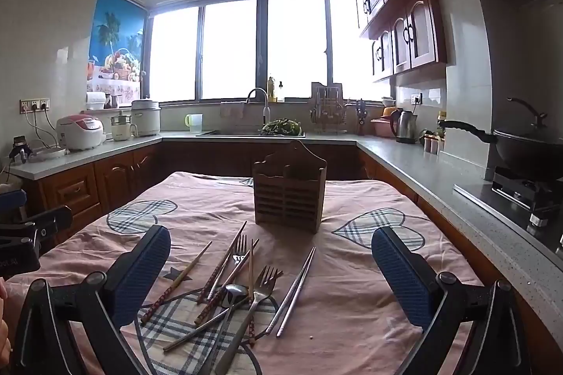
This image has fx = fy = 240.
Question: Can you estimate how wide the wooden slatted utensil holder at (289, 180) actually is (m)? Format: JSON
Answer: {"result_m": 0.151}

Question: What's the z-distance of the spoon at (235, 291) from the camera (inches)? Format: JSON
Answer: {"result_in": 11.9}

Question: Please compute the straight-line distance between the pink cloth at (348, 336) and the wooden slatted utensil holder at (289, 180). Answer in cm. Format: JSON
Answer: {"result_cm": 32.4}

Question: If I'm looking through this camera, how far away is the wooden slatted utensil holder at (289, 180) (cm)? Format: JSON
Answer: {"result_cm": 49.2}

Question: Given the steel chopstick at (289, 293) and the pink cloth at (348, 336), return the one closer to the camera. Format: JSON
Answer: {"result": "pink cloth"}

